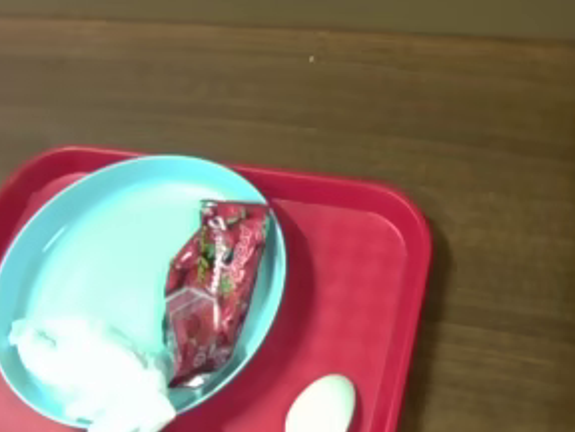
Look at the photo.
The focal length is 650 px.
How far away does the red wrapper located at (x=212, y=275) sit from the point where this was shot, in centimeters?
38.6cm

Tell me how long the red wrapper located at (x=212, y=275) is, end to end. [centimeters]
11.6cm

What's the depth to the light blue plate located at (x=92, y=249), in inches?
16.7in

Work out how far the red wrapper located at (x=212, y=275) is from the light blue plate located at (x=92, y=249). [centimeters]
9.6cm

